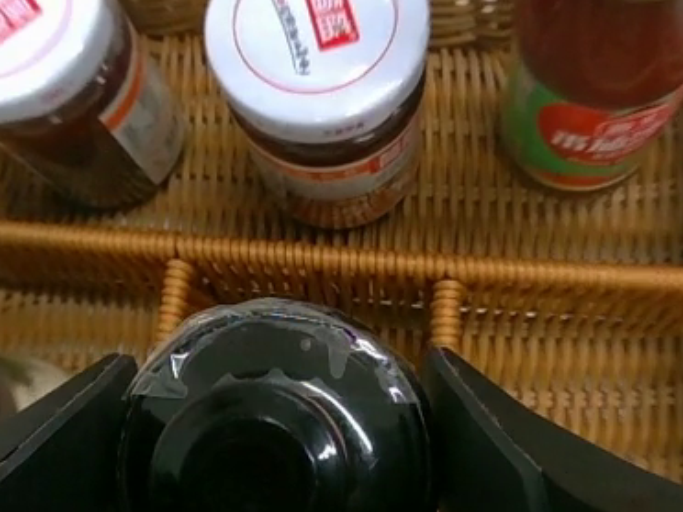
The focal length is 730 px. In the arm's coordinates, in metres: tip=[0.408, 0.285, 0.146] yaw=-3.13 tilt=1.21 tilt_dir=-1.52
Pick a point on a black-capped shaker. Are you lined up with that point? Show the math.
Black-capped shaker: pixel (274, 489)
Going straight down, the gripper lands at: (280, 367)
Gap right in the picture ~ 0.005 m
Gap up in the picture ~ -0.025 m
Picture right, in the arm's axes = (cos(yaw), sin(yaw)) = (cos(-3.13), sin(-3.13)) = (-1.000, -0.012)
Picture up, in the arm's axes = (-sin(yaw), cos(yaw)) = (0.012, -1.000)
Move = gap right * picture right + gap up * picture up = 0.005 * (-1.000, -0.012) + (-0.025) * (0.012, -1.000) = (-0.005, 0.025) m
Target = tip + move = (0.408, 0.285) + (-0.005, 0.025) = (0.403, 0.310) m
Length of the move = sqrt((-0.005)**2 + 0.025**2) = 0.025 m
Lined up (within 0.02 m)? 0.025 >= 0.02, so no
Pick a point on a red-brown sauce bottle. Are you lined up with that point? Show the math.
Red-brown sauce bottle: pixel (612, 30)
Going straight down, the gripper lands at: (280, 367)
Gap right in the picture ~ 0.076 m
Gap up in the picture ~ 0.073 m
Picture right, in the arm's axes = (cos(yaw), sin(yaw)) = (cos(-3.13), sin(-3.13)) = (-1.000, -0.012)
Picture up, in the arm's axes = (-sin(yaw), cos(yaw)) = (0.012, -1.000)
Move = gap right * picture right + gap up * picture up = 0.076 * (-1.000, -0.012) + 0.073 * (0.012, -1.000) = (-0.075, -0.074) m
Target = tip + move = (0.408, 0.285) + (-0.075, -0.074) = (0.333, 0.211) m
Length of the move = sqrt((-0.075)**2 + (-0.074)**2) = 0.105 m
Lined up (within 0.02 m)? 0.105 >= 0.02, so no
